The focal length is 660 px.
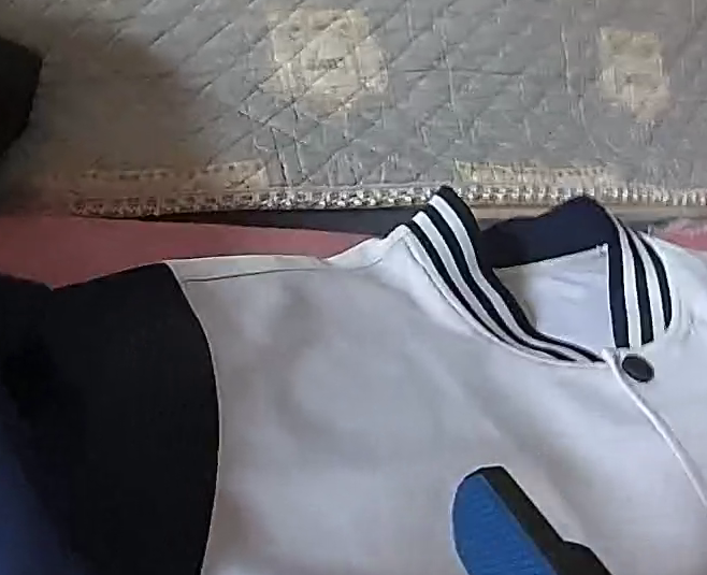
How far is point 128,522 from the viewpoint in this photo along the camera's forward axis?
0.537ft

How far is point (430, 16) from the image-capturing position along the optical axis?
478 millimetres

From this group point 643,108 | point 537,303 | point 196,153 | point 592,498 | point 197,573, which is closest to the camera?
point 197,573

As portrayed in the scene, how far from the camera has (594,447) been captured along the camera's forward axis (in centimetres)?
25.7

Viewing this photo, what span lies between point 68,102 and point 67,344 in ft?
0.85

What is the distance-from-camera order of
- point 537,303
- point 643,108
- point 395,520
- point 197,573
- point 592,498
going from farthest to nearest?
point 643,108
point 537,303
point 592,498
point 395,520
point 197,573

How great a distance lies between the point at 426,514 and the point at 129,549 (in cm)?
9.2

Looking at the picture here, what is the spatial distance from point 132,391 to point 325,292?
0.12m

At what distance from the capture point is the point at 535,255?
405mm

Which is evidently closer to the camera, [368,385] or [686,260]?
[368,385]

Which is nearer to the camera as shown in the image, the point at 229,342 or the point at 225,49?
the point at 229,342

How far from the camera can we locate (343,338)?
0.28 metres

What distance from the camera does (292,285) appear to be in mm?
313

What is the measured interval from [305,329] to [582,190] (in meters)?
0.31

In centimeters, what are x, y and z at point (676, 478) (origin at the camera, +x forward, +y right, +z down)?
(24.4, 13.9, 7.6)

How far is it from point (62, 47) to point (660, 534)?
46.4 centimetres

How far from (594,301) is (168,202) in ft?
0.88

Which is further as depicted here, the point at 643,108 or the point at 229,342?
the point at 643,108

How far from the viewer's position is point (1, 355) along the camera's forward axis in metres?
0.21

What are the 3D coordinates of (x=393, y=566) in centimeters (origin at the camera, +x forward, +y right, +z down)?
(17.4, 1.5, 7.7)

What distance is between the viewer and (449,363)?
287 millimetres

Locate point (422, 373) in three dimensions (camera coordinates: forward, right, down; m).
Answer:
(0.275, 0.030, 0.035)

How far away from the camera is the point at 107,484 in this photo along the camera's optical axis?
0.17m
